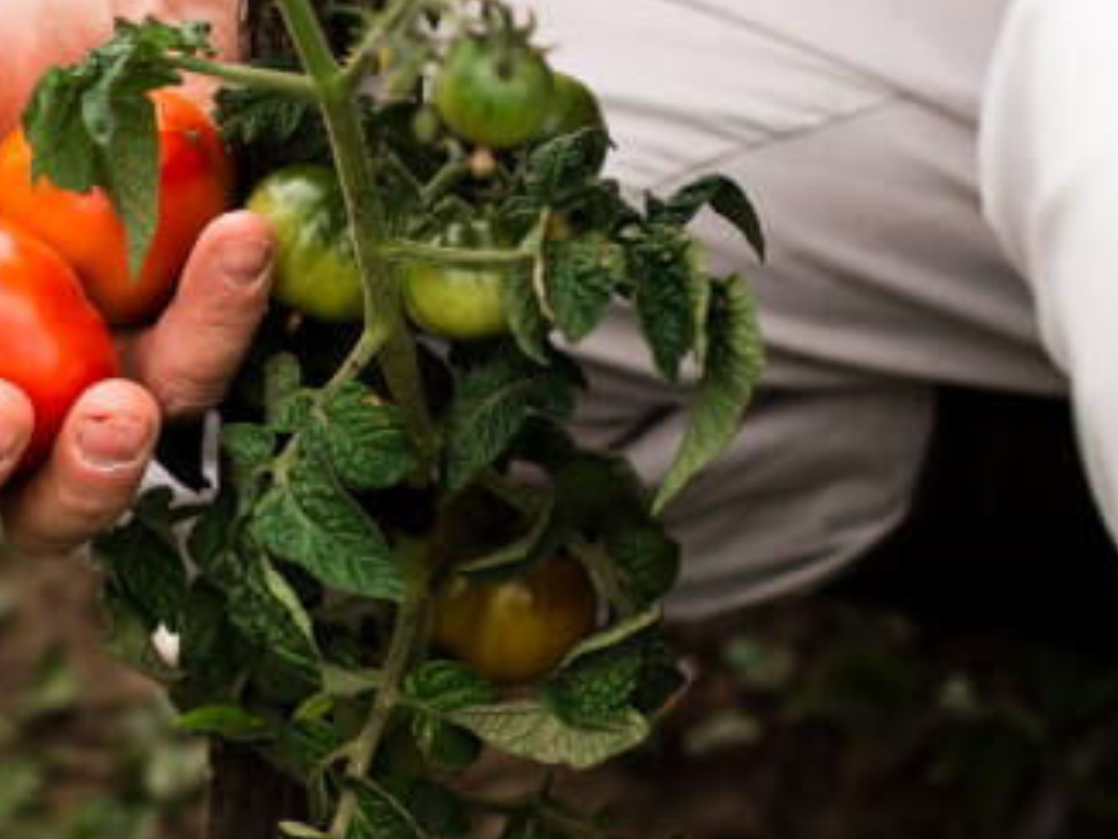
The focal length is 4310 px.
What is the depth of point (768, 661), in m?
1.322
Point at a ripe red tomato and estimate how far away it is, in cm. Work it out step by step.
Position in the image: (12, 331)
Edges: (22, 465), (32, 235)
Apparent span = √((32 − 22)² + (465 − 235)²) = 230 px
True span ≈ 5.0 cm
Distance from the camera = focal length × true span / apparent span = 4310 × 5.0 / 230 = 93.7 cm
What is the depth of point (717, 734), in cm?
128.1
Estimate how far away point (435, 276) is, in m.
0.899
